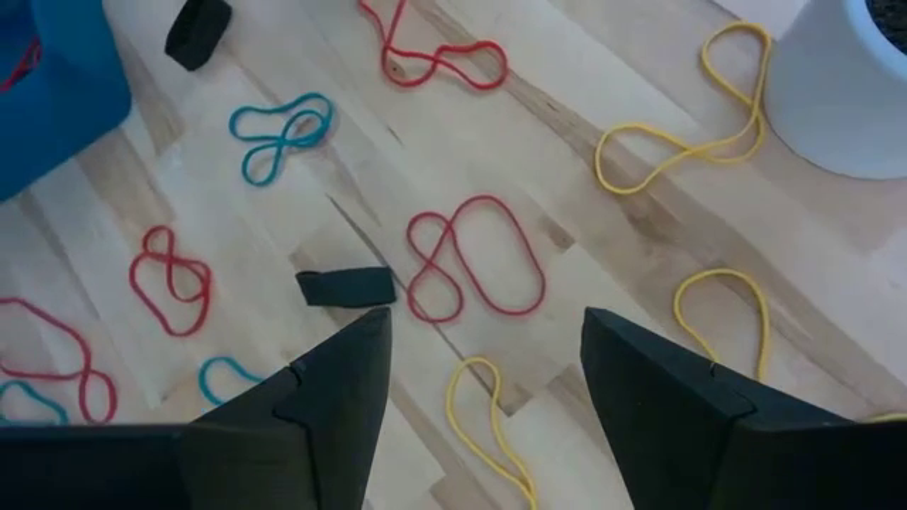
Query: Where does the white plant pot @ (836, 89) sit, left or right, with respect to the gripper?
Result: Right.
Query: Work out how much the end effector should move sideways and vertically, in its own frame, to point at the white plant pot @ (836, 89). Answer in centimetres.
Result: 14.2 centimetres to the right, 5.3 centimetres up.
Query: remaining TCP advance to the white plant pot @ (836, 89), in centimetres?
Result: Around 9.7 centimetres.
